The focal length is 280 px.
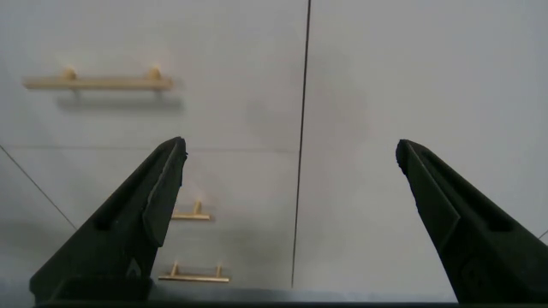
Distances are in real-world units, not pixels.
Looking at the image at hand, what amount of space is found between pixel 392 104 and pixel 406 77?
38mm

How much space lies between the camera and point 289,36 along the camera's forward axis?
277 mm

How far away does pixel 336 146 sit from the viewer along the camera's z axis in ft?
1.287

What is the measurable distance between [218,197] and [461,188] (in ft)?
1.379

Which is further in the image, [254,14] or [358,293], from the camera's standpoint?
[358,293]

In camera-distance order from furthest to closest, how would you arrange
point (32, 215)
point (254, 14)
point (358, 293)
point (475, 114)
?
1. point (358, 293)
2. point (32, 215)
3. point (475, 114)
4. point (254, 14)

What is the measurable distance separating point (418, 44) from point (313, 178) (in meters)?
0.235

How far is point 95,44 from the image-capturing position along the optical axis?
0.280 meters

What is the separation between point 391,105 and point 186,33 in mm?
247

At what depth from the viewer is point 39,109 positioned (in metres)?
0.338

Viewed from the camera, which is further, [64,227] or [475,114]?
[64,227]

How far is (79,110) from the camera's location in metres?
0.340

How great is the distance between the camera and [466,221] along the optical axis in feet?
0.258

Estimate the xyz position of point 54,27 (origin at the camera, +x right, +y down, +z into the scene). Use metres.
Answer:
(-0.210, -0.121, 0.267)

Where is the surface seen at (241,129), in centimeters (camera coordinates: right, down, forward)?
(-3.9, -3.1, 36.8)

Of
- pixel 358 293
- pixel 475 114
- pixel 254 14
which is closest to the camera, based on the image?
pixel 254 14

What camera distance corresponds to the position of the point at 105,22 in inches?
10.41

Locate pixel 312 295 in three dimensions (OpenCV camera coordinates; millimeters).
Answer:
(111, 387, 752)

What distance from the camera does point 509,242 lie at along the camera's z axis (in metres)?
0.069

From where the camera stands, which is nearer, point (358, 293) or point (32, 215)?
point (32, 215)

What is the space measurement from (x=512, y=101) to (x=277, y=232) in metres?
0.428

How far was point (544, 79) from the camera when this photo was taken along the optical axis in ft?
1.029

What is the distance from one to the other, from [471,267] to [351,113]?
28.8cm
